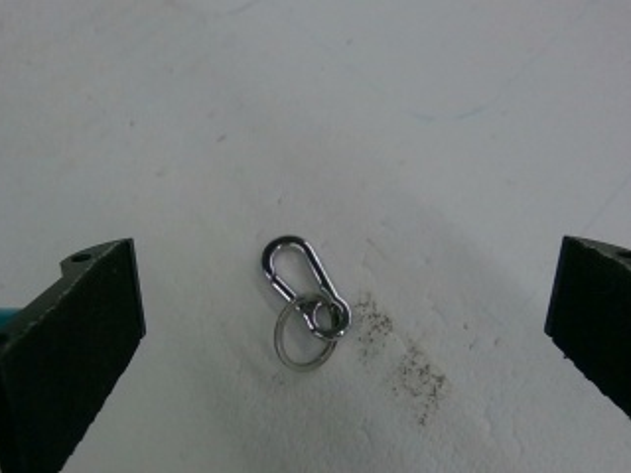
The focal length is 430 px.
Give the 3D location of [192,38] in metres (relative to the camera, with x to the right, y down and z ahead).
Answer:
(-0.065, -0.104, 0.222)

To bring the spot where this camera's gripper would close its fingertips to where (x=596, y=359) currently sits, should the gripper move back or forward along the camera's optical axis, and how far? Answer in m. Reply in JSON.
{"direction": "back", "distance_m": 0.029}

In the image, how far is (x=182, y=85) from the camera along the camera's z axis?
211mm

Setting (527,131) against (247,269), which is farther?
(527,131)

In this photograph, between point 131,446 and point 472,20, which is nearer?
point 131,446

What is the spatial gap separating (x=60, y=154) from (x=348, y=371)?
0.162 metres

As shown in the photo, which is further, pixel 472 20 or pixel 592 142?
pixel 472 20

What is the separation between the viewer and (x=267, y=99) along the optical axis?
210 millimetres

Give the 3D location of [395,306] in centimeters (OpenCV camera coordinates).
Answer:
(3.3, 2.9, 17.8)

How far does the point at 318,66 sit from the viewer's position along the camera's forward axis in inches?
8.63

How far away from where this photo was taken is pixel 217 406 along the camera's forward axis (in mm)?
161

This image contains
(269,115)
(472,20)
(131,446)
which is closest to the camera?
(131,446)

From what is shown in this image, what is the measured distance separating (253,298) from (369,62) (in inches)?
5.33

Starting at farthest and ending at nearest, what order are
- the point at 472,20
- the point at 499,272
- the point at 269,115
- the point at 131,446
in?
the point at 472,20
the point at 269,115
the point at 499,272
the point at 131,446

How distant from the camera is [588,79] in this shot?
0.224 m

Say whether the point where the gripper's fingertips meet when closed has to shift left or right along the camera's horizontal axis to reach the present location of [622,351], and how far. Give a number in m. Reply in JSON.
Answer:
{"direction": "right", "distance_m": 0.050}

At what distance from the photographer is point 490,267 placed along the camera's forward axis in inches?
7.33

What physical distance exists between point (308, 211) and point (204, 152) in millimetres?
57

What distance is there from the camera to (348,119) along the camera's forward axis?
20.9 cm

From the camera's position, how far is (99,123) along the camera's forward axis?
201mm

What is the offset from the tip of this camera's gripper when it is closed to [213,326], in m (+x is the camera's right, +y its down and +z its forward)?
(-0.045, 0.030, 0.058)

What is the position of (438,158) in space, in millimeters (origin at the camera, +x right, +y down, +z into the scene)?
(58, -37, 204)

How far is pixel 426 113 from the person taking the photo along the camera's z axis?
21.2cm

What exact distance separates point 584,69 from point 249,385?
0.747 ft

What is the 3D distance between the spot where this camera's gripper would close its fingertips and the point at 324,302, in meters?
0.065

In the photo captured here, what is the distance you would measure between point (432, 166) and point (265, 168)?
78mm

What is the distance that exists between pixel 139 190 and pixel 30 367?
5.51 inches
